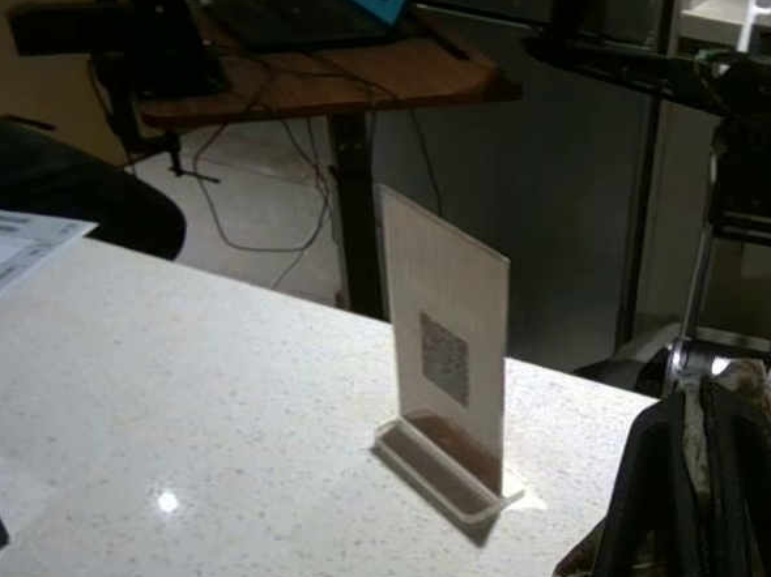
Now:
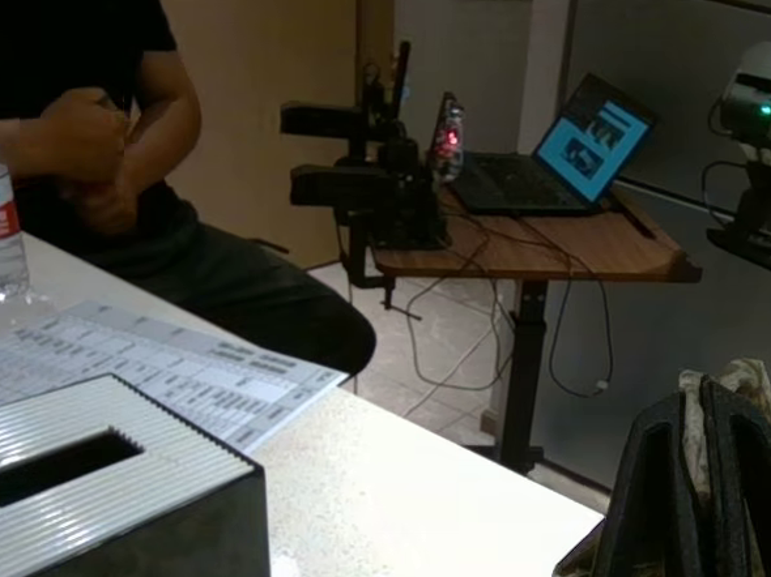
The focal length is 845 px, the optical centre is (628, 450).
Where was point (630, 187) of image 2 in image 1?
[437, 10]
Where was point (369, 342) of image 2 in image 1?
[177, 225]
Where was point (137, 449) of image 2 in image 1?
out of view
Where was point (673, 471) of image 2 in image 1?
on the gripper
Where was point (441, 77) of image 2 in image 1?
out of view
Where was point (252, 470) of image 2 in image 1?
out of view
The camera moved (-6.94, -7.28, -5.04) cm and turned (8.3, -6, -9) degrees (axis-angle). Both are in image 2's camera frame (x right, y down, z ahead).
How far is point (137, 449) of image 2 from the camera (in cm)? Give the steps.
In image 1: out of view, so can't triangulate
Depth: about 44.7 cm
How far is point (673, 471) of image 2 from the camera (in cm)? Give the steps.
In image 1: it moves with the camera, so can't triangulate
Depth: about 11.2 cm
